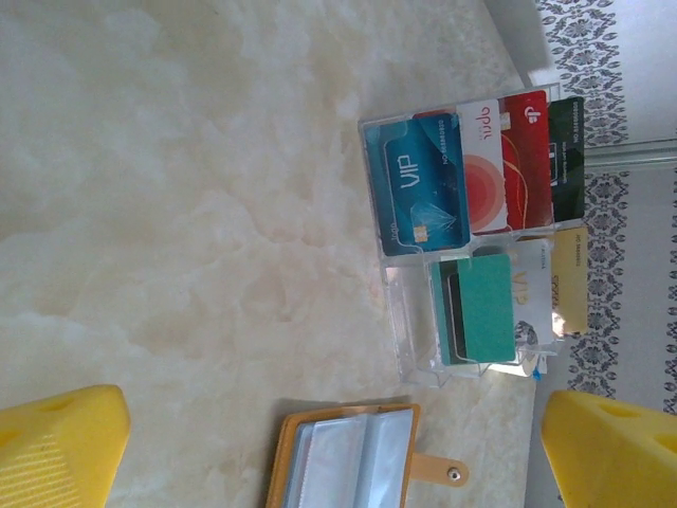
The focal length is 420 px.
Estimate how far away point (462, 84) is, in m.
0.395
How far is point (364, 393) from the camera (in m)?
0.286
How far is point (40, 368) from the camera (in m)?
0.135
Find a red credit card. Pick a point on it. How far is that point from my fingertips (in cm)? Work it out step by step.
Where the fingertips would meet: at (335, 409), depth ≈ 9.4 cm
Red credit card: at (525, 138), depth ≈ 27.4 cm
Forward = object depth − fingertip depth = 27.4 − 9.4 = 18.0 cm
Right of the fingertips ≈ 12.7 cm
Down from the fingertips ≈ -11.3 cm
Total distance = √(forward² + right² + down²) = √(18.0² + 12.7² + (-11.3)²) = 24.8 cm
